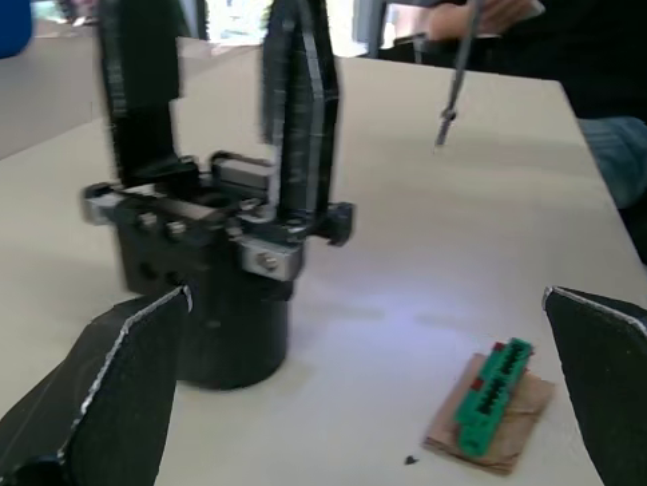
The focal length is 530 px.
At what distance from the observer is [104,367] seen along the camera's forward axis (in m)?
0.067

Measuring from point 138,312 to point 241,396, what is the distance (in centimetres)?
10.3

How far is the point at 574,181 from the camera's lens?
36.1 cm

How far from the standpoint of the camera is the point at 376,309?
0.726ft

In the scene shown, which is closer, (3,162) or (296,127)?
(296,127)

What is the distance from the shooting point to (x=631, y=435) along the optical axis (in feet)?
0.239

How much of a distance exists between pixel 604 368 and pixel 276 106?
3.82 inches

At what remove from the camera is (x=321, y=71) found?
13.6 cm

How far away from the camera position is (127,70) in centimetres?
15.6

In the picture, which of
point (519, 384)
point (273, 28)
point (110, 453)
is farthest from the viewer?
point (519, 384)

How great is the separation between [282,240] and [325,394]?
61 mm

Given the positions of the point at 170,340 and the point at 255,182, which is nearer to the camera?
the point at 170,340

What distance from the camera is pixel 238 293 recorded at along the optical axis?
0.161m

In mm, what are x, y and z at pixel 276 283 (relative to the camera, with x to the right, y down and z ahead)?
(-15, 13, 169)

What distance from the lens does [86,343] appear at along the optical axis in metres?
0.073

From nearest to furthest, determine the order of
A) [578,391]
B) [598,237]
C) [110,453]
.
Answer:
[110,453] < [578,391] < [598,237]

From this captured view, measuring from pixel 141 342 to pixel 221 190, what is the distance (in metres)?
0.111

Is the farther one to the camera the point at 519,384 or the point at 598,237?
the point at 598,237

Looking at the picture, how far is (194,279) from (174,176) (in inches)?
1.75

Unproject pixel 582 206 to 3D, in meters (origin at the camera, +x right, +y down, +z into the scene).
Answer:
(0.160, -0.022, 0.324)

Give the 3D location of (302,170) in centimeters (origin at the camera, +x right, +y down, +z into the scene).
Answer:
(-0.6, -2.0, 14.5)

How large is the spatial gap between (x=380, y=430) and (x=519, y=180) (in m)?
0.246

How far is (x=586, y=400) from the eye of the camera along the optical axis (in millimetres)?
85
